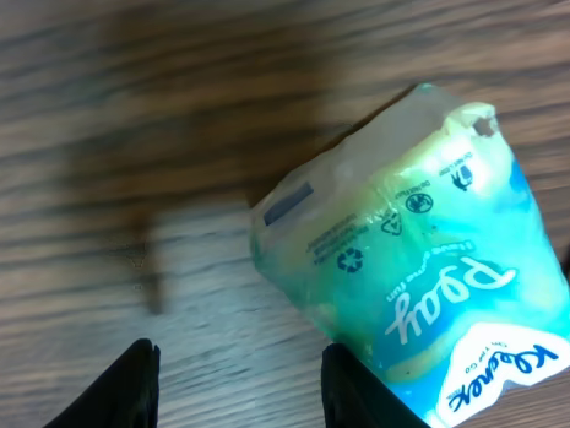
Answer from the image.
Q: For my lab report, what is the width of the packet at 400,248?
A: It's about 5.4 cm across.
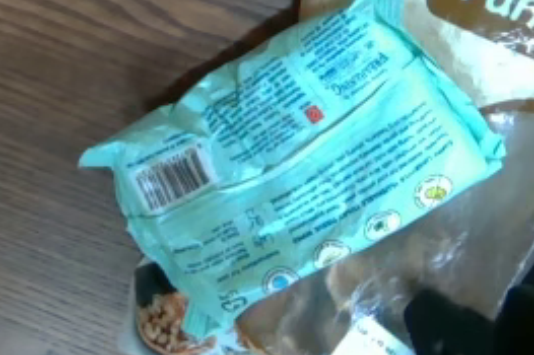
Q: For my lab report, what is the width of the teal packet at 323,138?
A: It's about 7.3 cm across.
